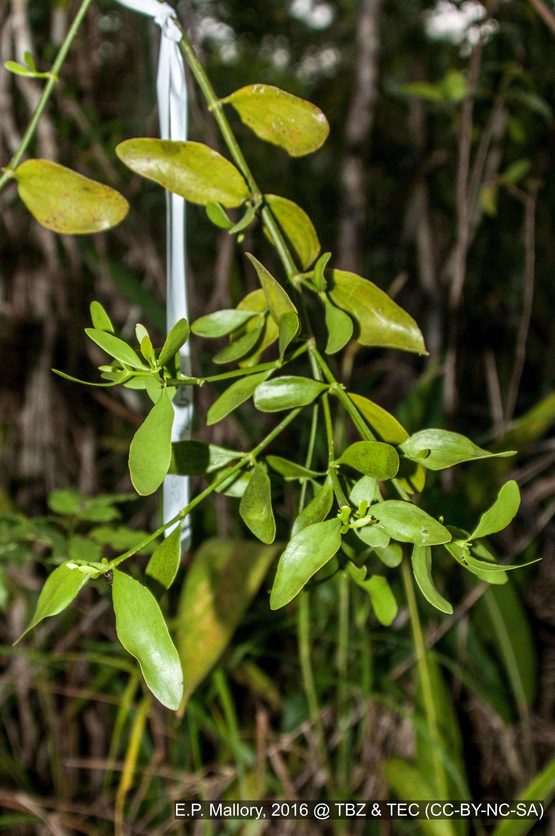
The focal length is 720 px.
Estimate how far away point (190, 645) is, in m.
0.502
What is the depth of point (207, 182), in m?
0.285
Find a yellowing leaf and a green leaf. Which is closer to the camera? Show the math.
Yellowing leaf: at (186, 170), depth ≈ 28.2 cm
Green leaf: at (217, 600), depth ≈ 51.5 cm
Depths: 28.2 < 51.5
Closer: yellowing leaf
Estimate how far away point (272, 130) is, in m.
0.300
